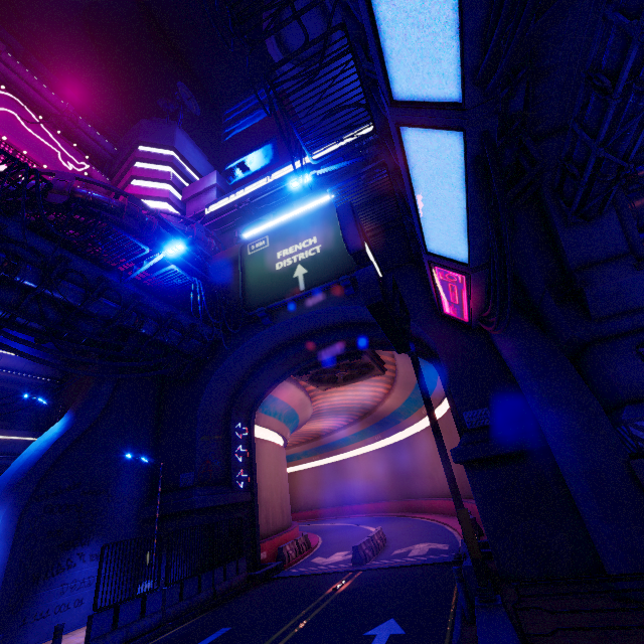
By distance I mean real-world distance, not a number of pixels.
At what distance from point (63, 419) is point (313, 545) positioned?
18.9 m

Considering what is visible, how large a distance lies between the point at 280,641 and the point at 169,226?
19.4m

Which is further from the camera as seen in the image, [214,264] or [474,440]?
[214,264]

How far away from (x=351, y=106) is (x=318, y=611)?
15.9 m

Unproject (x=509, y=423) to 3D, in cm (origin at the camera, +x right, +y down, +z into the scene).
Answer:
(698, 376, 1198)

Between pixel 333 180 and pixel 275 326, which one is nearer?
pixel 275 326

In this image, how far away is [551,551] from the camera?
9.89m

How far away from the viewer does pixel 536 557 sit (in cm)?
998

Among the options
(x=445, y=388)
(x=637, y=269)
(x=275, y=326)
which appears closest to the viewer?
(x=637, y=269)

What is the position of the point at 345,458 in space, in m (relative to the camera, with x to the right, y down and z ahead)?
(3.71, 21.37, 50.47)

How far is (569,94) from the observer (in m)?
9.79

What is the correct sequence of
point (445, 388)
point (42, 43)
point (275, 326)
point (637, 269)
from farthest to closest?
1. point (42, 43)
2. point (275, 326)
3. point (445, 388)
4. point (637, 269)

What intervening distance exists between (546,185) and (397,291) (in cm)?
853

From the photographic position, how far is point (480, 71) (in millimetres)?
4578

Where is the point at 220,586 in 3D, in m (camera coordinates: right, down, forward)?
(-4.47, 11.68, 14.23)

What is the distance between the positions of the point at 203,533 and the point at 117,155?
116 feet

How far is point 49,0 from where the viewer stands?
146ft

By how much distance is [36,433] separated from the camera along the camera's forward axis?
755 inches

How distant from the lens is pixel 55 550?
12.8 m

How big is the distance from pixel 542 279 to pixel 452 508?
2377 cm

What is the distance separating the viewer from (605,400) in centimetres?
1058

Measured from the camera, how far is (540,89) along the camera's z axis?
375 inches
